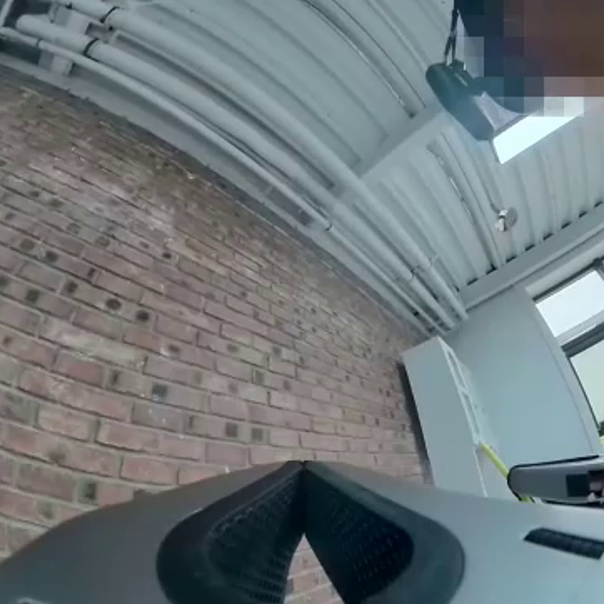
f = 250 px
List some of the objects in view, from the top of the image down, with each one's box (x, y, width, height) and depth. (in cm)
- ceiling light: [496, 207, 23, 27], 141.3 cm
- white cabinet: [402, 337, 112, 162], 118.6 cm

